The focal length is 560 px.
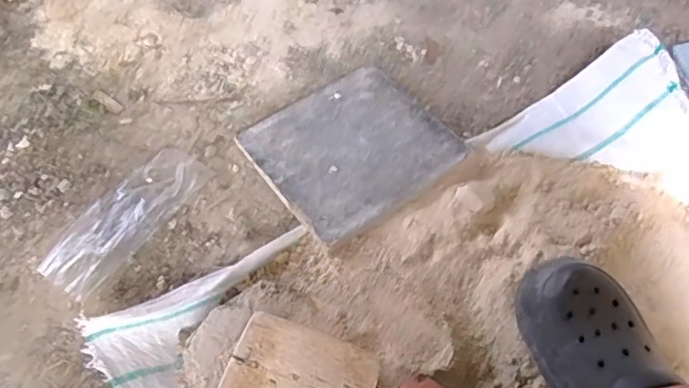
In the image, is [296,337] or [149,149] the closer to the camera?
[296,337]

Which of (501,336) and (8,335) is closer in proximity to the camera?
(501,336)

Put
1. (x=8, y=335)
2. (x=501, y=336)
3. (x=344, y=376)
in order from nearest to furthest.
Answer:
(x=344, y=376) < (x=501, y=336) < (x=8, y=335)

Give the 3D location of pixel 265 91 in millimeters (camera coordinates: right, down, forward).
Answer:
(-121, -158, 856)

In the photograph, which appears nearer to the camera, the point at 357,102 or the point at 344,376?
the point at 344,376

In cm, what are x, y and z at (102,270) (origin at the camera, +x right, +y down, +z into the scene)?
(-30.8, 9.7, 70.7)

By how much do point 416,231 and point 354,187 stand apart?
10.2 cm

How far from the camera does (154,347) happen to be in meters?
0.651

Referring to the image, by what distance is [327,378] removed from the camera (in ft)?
1.758

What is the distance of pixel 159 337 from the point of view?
2.159 feet

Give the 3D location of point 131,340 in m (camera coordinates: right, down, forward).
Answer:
(-0.247, 0.170, 0.645)

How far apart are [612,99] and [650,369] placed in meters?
0.389

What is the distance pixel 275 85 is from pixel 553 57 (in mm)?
430

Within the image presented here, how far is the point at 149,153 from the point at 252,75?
0.654 ft

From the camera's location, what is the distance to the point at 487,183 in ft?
2.388

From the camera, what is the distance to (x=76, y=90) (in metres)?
0.844

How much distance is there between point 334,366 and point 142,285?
297 mm

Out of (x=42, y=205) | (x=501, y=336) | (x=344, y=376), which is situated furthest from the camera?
(x=42, y=205)

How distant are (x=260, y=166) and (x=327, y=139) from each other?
10.1 centimetres

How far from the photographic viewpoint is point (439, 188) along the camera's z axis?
723mm

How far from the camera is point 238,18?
0.933 m

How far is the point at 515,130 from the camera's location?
0.807m

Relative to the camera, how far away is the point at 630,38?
78.4 centimetres
